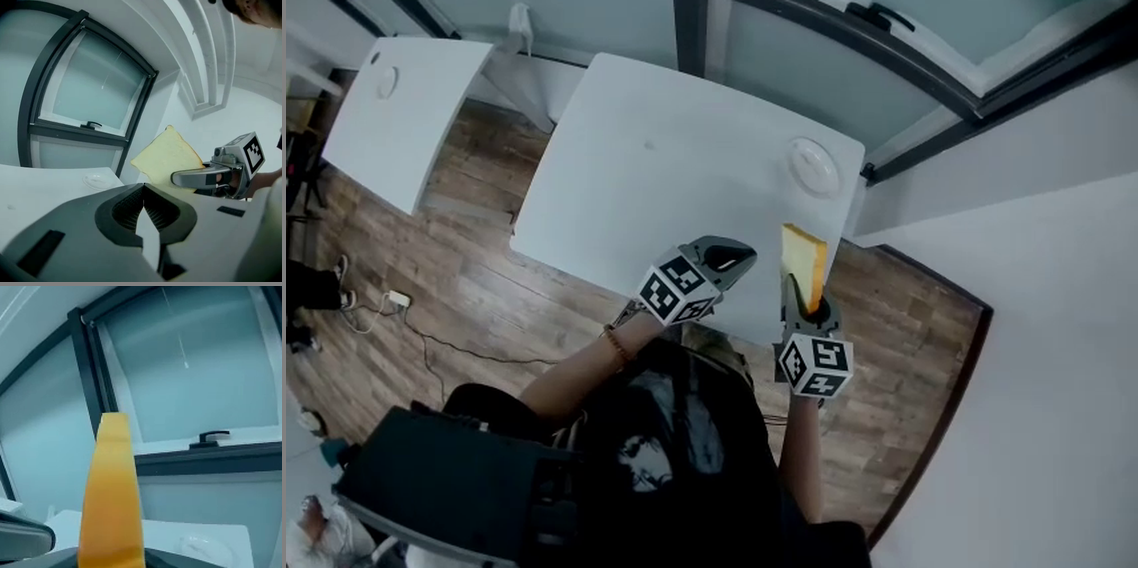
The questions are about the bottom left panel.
Roughly how far is pixel (165, 322) from the plate @ (205, 549) in the actual scene?
A: 56.8 inches
B: 33.9 inches
C: 20.3 inches
B

How far from the camera would you say the plate @ (205, 549) is?
A: 23.9 inches
B: 14.2 inches
C: 40.1 inches
B

Give the 3D distance separating pixel (257, 465) and pixel (244, 561).
A: 4.5 inches
B: 15.6 inches
C: 10.3 inches
D: 6.9 inches
B

What's the range from the camera to pixel (164, 331)?
A: 18.3 inches
B: 29.5 inches
C: 11.3 inches
B

depth from camera for pixel (257, 465)
A: 11.4 inches
B: 23.6 inches
B

Is pixel (244, 561) at less than 5.3 inches from the camera?
A: Yes
B: No
B

